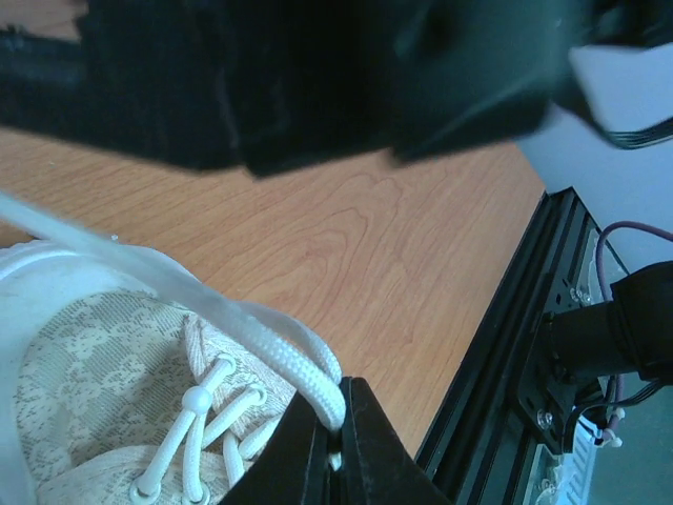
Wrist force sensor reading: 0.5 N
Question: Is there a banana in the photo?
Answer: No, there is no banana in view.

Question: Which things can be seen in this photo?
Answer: A white lace-up shoe, a white lace, black gripper parts, a wood-grain tabletop, a black frame and some cables are in view.

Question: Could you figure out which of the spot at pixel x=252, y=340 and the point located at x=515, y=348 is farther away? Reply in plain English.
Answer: Between the point located at x=515, y=348 and the spot at pixel x=252, y=340, the one that lies farther from the camera is the point located at x=515, y=348.

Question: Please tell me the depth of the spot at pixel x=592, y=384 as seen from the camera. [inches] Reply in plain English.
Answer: The spot at pixel x=592, y=384 appears at a camera distance of 14.6 in.

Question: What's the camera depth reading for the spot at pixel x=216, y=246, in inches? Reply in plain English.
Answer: From the viewpoint of this photo, the spot at pixel x=216, y=246 is 9.0 in away.

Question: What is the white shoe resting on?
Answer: A wooden surface

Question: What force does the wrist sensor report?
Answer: The wrist sensor reports 0.5 N.

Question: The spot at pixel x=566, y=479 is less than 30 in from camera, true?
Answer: yep

